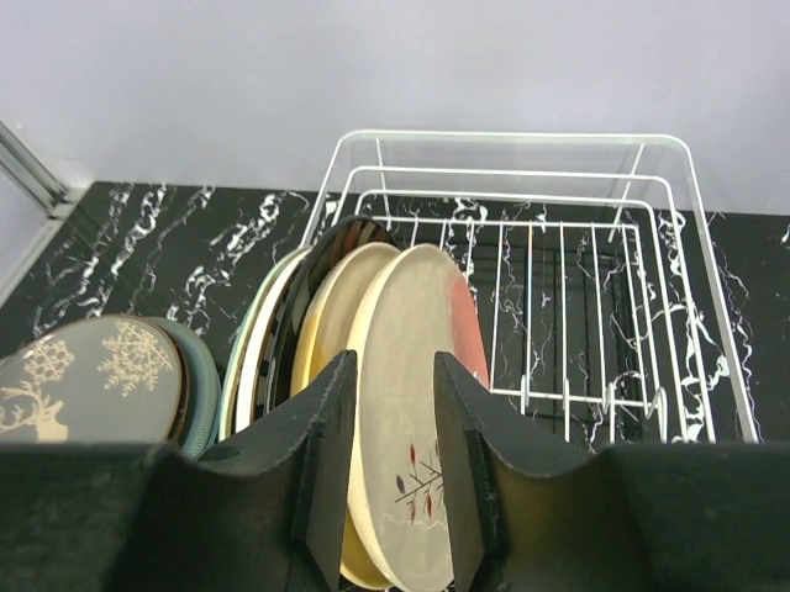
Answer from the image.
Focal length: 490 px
Which is the closer of the pink-tinted plate at (414, 333) and the pale green plate at (235, 371) to the gripper's fingertips? Format: JSON
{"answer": "pale green plate"}
To avoid a collision with the dark plate at (336, 241), should the gripper sidestep left or right? Format: JSON
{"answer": "right"}
Compared with the gripper, is the cream plate at (336, 304) farther left? Format: JSON
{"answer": true}
Down or up in the picture: which way must the dark plate at (336, 241) go to end up at the pale green plate at (235, 371)? Format: JSON
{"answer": "down"}
